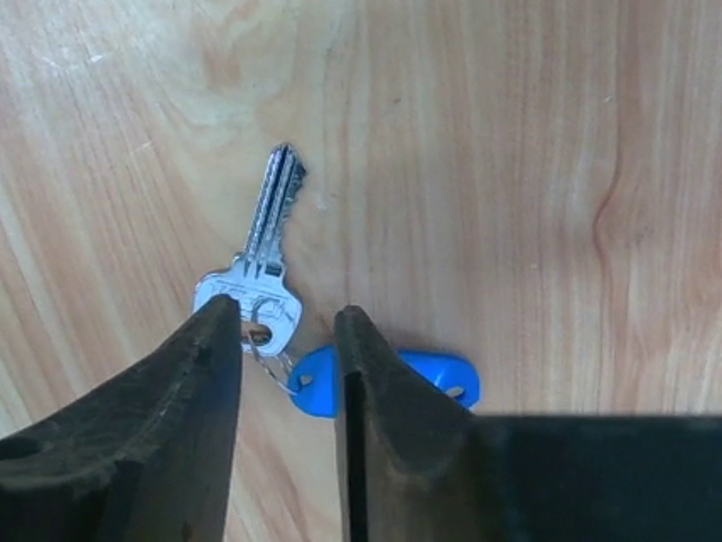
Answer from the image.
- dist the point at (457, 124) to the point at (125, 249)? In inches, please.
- The 3D distance between the point at (457, 124) and the point at (125, 249) comes to 3.1 inches.
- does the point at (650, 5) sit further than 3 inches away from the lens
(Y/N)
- Y
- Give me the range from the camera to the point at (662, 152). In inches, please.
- The point at (662, 152) lies at roughly 6.3 inches from the camera.
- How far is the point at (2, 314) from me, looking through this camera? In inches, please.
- The point at (2, 314) is at a depth of 6.5 inches.
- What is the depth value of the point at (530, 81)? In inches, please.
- The point at (530, 81) has a depth from the camera of 5.9 inches.
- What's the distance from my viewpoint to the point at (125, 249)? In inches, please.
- From the viewpoint of this photo, the point at (125, 249) is 6.3 inches away.
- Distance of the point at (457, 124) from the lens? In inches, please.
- The distance between the lens and the point at (457, 124) is 6.0 inches.
